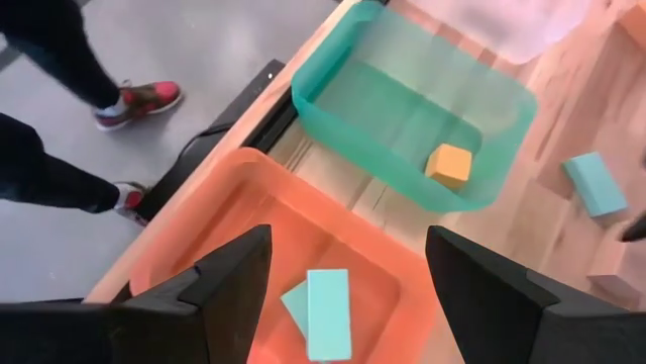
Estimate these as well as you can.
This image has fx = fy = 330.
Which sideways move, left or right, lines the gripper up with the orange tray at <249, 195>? left
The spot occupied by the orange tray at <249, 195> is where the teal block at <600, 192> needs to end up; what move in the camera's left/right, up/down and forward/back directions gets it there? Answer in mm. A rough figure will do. left by 335; down by 2; back by 16
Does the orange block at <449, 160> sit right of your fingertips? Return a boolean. True
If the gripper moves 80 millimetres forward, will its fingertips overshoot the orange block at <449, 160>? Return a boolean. False
